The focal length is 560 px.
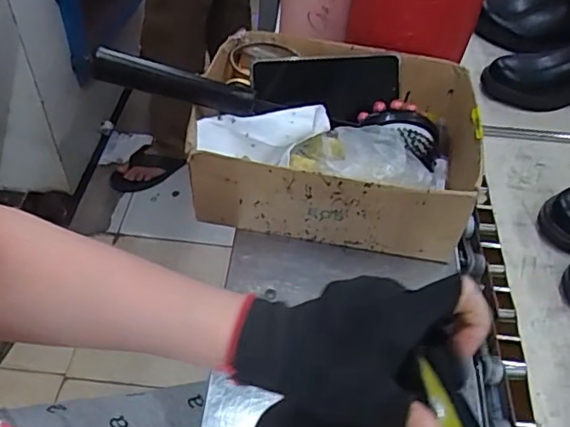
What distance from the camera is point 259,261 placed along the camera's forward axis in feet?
1.830

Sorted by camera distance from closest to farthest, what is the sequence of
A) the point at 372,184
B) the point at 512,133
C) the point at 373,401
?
the point at 373,401 → the point at 372,184 → the point at 512,133

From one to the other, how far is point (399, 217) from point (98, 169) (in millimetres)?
1244

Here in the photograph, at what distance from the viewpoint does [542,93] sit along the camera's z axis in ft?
2.482

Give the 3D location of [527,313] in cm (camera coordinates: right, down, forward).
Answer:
(24.2, 10.0, 55.3)

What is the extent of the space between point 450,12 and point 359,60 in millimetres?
108

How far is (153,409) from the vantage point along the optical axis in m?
0.489

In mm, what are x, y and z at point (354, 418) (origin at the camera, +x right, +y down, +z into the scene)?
(34, 101, 274)

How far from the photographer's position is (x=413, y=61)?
60.5cm

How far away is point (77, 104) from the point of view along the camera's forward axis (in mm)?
1444

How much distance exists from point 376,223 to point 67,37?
3.448 feet

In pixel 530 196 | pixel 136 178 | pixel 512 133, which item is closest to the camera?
pixel 530 196

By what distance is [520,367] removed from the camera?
53.1 cm

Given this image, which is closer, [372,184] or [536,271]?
[372,184]

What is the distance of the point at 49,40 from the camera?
4.310 feet

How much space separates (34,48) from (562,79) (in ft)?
3.828

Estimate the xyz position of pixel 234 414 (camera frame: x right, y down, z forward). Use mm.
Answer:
(-41, 163, 452)

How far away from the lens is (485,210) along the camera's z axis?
643 millimetres

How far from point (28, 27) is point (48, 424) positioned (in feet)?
3.669

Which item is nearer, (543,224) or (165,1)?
(543,224)

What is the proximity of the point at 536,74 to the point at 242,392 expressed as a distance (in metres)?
0.584

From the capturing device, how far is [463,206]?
1.597 ft

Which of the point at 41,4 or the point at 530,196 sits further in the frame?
the point at 41,4
